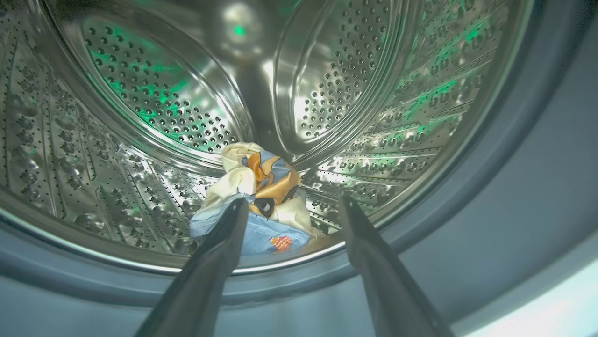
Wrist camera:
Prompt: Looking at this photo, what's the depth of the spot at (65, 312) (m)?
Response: 0.130 metres

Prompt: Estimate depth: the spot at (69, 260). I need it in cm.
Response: 15.4 centimetres

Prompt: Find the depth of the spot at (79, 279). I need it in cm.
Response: 15.1 centimetres

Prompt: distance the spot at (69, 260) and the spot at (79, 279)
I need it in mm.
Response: 16 millimetres

